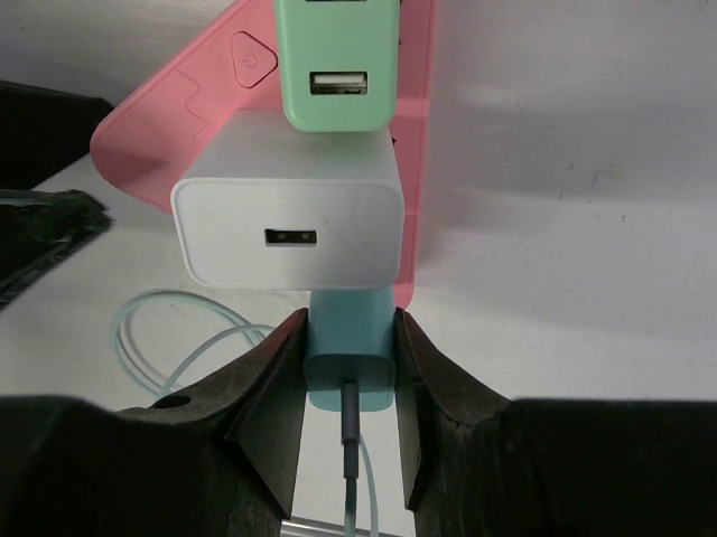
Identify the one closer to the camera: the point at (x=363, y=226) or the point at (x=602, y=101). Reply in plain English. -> Of the point at (x=363, y=226) and the point at (x=602, y=101), the one in front from the camera's view is the point at (x=363, y=226).
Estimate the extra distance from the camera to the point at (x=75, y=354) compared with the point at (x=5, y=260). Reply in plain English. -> Behind the point at (x=5, y=260), at a greater camera distance, sits the point at (x=75, y=354), by 0.175 m.
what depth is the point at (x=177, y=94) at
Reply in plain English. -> In this image, the depth of the point at (x=177, y=94) is roughly 0.138 m.
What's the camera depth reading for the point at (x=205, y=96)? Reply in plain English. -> The camera depth at the point at (x=205, y=96) is 0.139 m.
